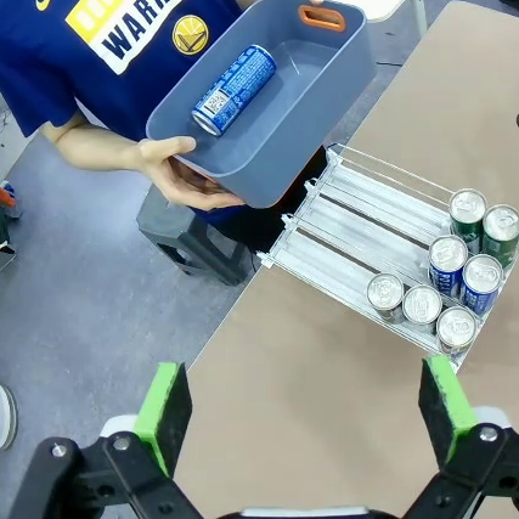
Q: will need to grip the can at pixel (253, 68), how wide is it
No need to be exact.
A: approximately 5 cm
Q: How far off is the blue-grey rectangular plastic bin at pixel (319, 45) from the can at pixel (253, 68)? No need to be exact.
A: approximately 12 cm
